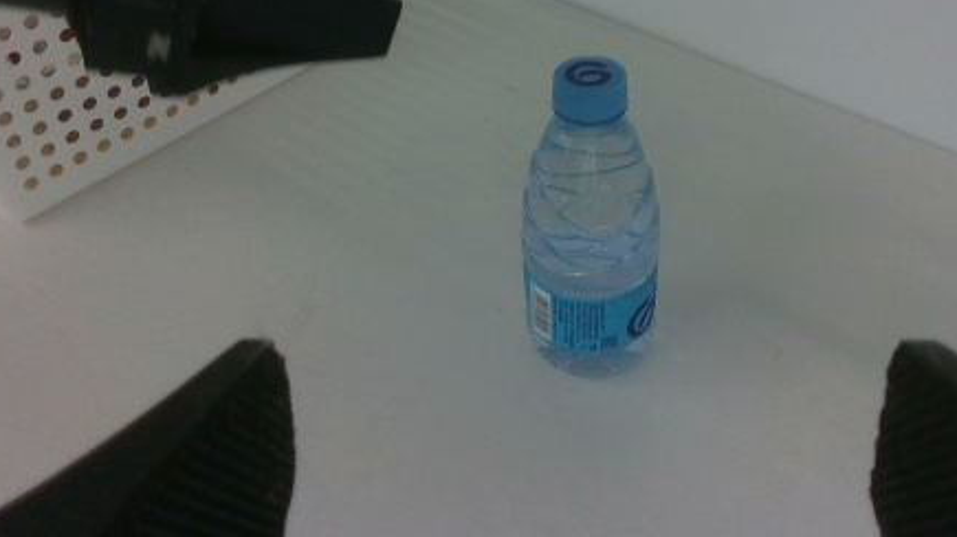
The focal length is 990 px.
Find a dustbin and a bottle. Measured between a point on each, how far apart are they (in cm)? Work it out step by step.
Dustbin: pixel (53, 108), depth ~ 56.0 cm
Bottle: pixel (595, 218), depth ~ 43.7 cm
Offset in the image plane ~ 30.0 cm
Depth offset = 56.0 - 43.7 = 12.3 cm
Distance = sqrt(offset in the image plane**2 + depth offset**2) = sqrt(30.0**2 + 12.3**2) = 32.4 cm
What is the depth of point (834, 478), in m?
0.45
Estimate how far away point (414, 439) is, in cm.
47.1
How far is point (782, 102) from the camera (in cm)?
67.3
